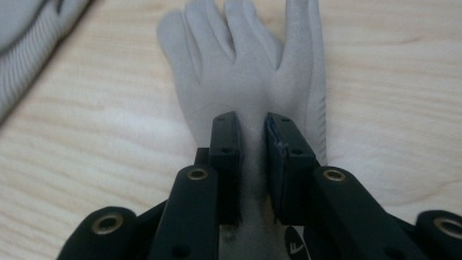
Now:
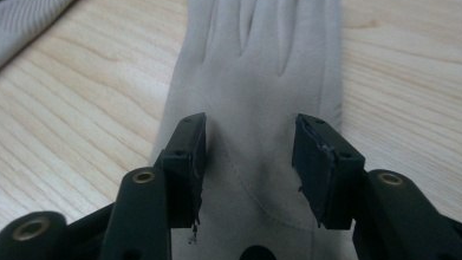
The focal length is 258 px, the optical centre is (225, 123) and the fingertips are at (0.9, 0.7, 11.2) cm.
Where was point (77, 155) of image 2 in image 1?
[90, 204]
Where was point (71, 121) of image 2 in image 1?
[74, 174]
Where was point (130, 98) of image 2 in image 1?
[127, 138]
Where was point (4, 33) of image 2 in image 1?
out of view
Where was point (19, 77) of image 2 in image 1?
[8, 146]
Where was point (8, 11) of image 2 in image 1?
out of view
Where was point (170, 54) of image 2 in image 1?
[153, 90]
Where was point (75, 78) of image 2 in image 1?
[66, 134]
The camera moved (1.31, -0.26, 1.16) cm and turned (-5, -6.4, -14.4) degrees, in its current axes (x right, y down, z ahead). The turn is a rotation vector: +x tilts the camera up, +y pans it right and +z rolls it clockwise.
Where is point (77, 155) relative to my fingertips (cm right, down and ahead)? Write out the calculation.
In image 1: (90, 204)
Lens distortion: small
Corrected for the turn = (90, 204) rotated by (5, 6.4, 14.4) degrees = (115, 147)
Disparity in x = 115 - 77 = 38 px
Pixels from centre = 115 - 225 = -110 px
Depth = (focal length · move right - pixels from centre · move ahead) / disparity = (258 · 1.31 - (-110) · 1.16) / 38 = (337.98 - (-127.6)) / 38 = 465.58 / 38 = 12.3 cm
Right of the camera = (x - centre x) · depth / focal length = (77 - 225) · 12.3 / 258 = -7.1 cm
Down from the camera = (y - centre y) · depth / focal length = (155 - 123) · 12.3 / 258 = 1.5 cm
Offset = (right, down, depth) - fingertips = (-7.1, 1.5, 12.3) - (0.9, 0.7, 11.2) = (-8.0, 0.8, 1.1) cm
If I closed now, would that point be between the fingertips? no
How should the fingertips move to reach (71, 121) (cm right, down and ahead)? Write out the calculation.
In image 1: (74, 174)
Lens distortion: small
Corrected for the turn = (74, 174) rotated by (5, 6.4, 14.4) degrees = (107, 116)
Disparity in x = 107 - 71 = 36 px
Pixels from centre = 107 - 225 = -118 px
Depth = (focal length · move right - pixels from centre · move ahead) / disparity = (258 · 1.31 - (-118) · 1.16) / 36 = (337.98 - (-136.88)) / 36 = 474.86 / 36 = 13.2 cm
Right of the camera = (x - centre x) · depth / focal length = (71 - 225) · 13.2 / 258 = -7.9 cm
Down from the camera = (y - centre y) · depth / focal length = (121 - 123) · 13.2 / 258 = -0.1 cm
Offset = (right, down, depth) - fingertips = (-7.9, -0.1, 13.2) - (0.9, 0.7, 11.2) = (-8.8, -0.8, 2.0) cm
If I closed now, would that point be between the fingertips? no
